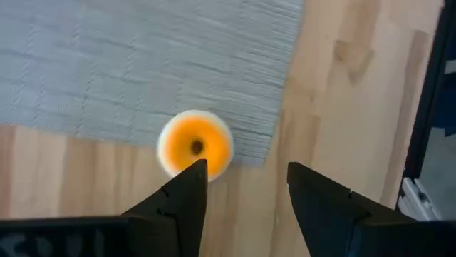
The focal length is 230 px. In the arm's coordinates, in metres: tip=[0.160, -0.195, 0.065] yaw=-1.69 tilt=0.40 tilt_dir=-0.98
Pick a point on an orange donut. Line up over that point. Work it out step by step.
Orange donut: pixel (195, 145)
Where the gripper would land: (217, 150)
Gap right in the image ≈ -0.015 m
Gap up in the image ≈ 0.005 m
Image right, in the arm's axes = (cos(yaw), sin(yaw)) = (cos(-1.69), sin(-1.69)) = (-0.119, -0.993)
Image up, in the arm's axes = (-sin(yaw), cos(yaw)) = (0.993, -0.119)
Move = gap right · image right + gap up · image up = -0.015 · (-0.119, -0.993) + 0.005 · (0.993, -0.119) = (0.007, 0.014) m
Target = tip + move = (0.160, -0.195) + (0.007, 0.014) = (0.167, -0.181) m
Distance to move = √(0.007² + 0.014²) = 0.016 m
Lined up to begin with (within 0.02 m)? 0.016 < 0.02, so yes
